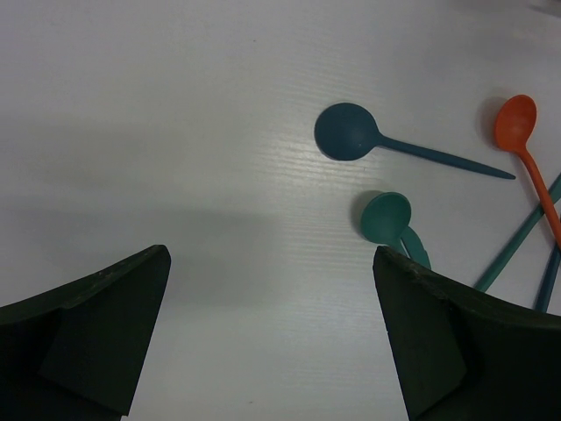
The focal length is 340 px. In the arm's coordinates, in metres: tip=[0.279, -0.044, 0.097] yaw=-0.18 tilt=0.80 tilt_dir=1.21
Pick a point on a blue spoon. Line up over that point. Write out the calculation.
Blue spoon: pixel (347, 133)
Going straight down, the gripper lands at: (250, 223)
Error right in the picture: about 0.069 m
Error up in the picture: about 0.064 m
Picture right, in the arm's axes = (cos(yaw), sin(yaw)) = (cos(-0.18), sin(-0.18)) = (0.984, -0.179)
Picture up, in the arm's axes = (-sin(yaw), cos(yaw)) = (0.179, 0.984)
Move = error right * picture right + error up * picture up = 0.069 * (0.984, -0.179) + 0.064 * (0.179, 0.984) = (0.079, 0.051) m
New position = tip + move = (0.279, -0.044) + (0.079, 0.051) = (0.358, 0.007) m
Distance to move = sqrt(0.079^2 + 0.051^2) = 0.094 m
Already lined up (within 0.02 m)? 0.094 >= 0.02, so no
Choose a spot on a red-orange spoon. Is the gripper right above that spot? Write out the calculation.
Red-orange spoon: pixel (517, 117)
Going straight down, the gripper lands at: (250, 223)
Error right in the picture: about 0.208 m
Error up in the picture: about 0.079 m
Picture right, in the arm's axes = (cos(yaw), sin(yaw)) = (cos(-0.18), sin(-0.18)) = (0.984, -0.179)
Picture up, in the arm's axes = (-sin(yaw), cos(yaw)) = (0.179, 0.984)
Move = error right * picture right + error up * picture up = 0.208 * (0.984, -0.179) + 0.079 * (0.179, 0.984) = (0.219, 0.041) m
New position = tip + move = (0.279, -0.044) + (0.219, 0.041) = (0.498, -0.003) m
Distance to move = sqrt(0.219^2 + 0.041^2) = 0.223 m
Lined up (within 0.02 m)? 0.223 >= 0.02, so no
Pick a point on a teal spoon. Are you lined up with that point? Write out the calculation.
Teal spoon: pixel (489, 275)
Going straight down, the gripper lands at: (250, 223)
Error right in the picture: about 0.202 m
Error up in the picture: about -0.051 m
Picture right, in the arm's axes = (cos(yaw), sin(yaw)) = (cos(-0.18), sin(-0.18)) = (0.984, -0.179)
Picture up, in the arm's axes = (-sin(yaw), cos(yaw)) = (0.179, 0.984)
Move = error right * picture right + error up * picture up = 0.202 * (0.984, -0.179) + (-0.051) * (0.179, 0.984) = (0.190, -0.086) m
New position = tip + move = (0.279, -0.044) + (0.190, -0.086) = (0.469, -0.130) m
Distance to move = sqrt(0.190^2 + (-0.086)^2) = 0.209 m
Lined up (within 0.02 m)? 0.209 >= 0.02, so no
